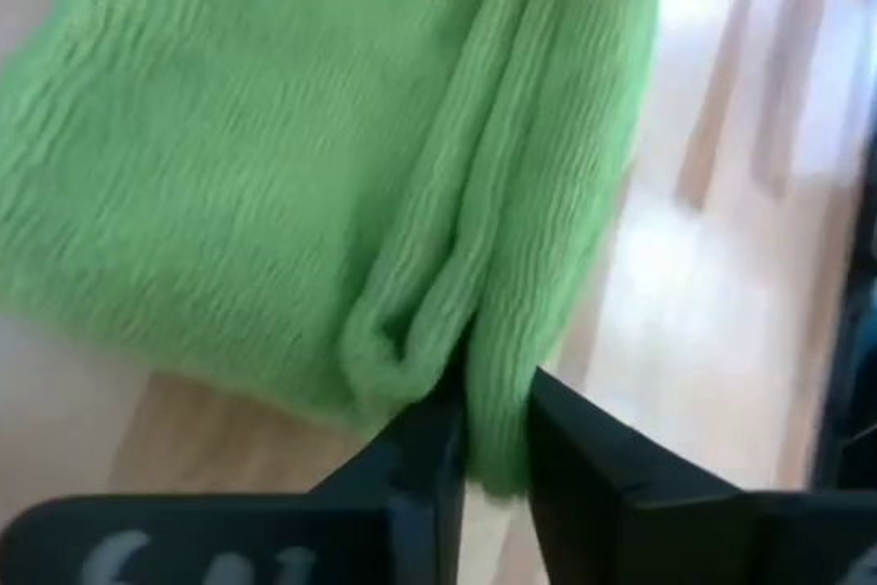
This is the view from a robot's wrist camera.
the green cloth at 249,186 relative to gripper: 4 centimeters to the left, 4 centimeters up and 0 centimeters back
